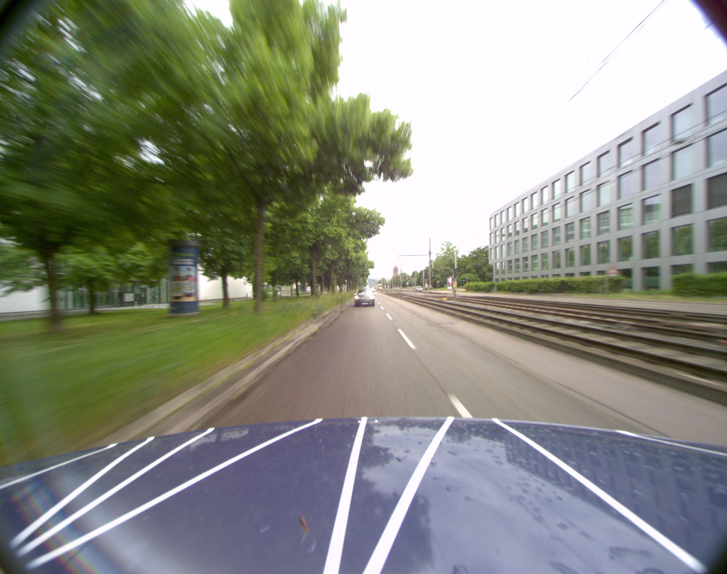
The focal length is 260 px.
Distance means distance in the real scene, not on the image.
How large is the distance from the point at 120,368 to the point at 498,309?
17529 millimetres

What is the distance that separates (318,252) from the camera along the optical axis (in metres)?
19.0

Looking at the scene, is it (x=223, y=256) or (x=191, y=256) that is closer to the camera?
(x=191, y=256)

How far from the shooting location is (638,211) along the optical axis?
26.7 metres

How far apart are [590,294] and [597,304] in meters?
10.3

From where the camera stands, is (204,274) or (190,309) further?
(204,274)

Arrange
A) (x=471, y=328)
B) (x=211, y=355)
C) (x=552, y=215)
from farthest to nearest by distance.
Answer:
(x=552, y=215), (x=471, y=328), (x=211, y=355)

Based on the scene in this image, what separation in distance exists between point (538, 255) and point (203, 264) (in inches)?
1881

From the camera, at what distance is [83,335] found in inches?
349

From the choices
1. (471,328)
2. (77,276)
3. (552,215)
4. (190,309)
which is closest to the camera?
(471,328)

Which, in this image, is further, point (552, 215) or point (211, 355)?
point (552, 215)

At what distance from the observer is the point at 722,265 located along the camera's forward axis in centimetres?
2359

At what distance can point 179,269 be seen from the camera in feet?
43.1

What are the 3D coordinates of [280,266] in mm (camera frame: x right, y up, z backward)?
(-8718, 2371, -26182)

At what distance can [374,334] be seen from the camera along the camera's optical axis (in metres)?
9.10

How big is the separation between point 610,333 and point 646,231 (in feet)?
91.6

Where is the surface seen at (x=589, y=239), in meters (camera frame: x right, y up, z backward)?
(28.67, 6.40, -32.55)

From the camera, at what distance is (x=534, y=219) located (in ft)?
144

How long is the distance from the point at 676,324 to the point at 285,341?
1427 cm

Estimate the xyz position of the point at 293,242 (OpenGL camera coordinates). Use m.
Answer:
(-4.95, 3.31, -17.79)

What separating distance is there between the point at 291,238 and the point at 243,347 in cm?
1541

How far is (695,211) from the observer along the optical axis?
2203 cm

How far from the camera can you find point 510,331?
875 centimetres
